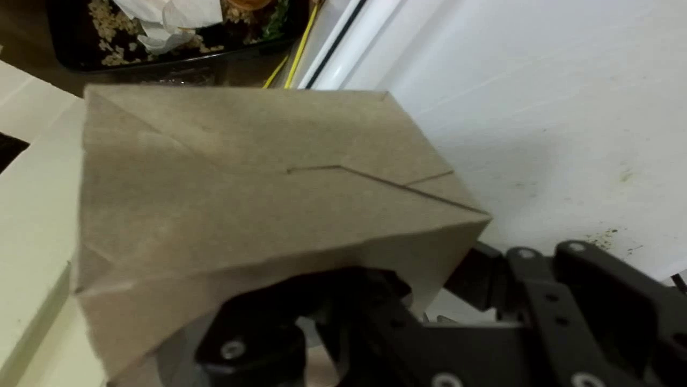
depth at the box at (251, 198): 11.2 centimetres
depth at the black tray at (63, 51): 32.6 centimetres
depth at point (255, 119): 13.9 centimetres
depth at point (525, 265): 12.2 centimetres
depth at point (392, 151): 14.2 centimetres
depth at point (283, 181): 12.0 centimetres
